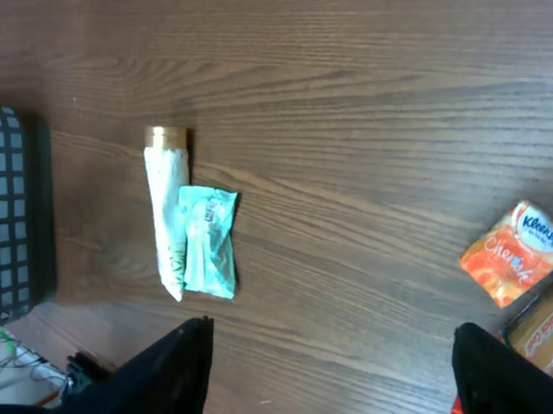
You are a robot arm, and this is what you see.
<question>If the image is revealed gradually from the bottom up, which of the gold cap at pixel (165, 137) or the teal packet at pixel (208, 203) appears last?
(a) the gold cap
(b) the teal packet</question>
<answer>a</answer>
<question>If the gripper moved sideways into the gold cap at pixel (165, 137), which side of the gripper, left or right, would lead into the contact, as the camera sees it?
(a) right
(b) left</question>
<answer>b</answer>
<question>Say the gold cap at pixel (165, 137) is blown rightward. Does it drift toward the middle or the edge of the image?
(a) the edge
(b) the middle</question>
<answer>b</answer>
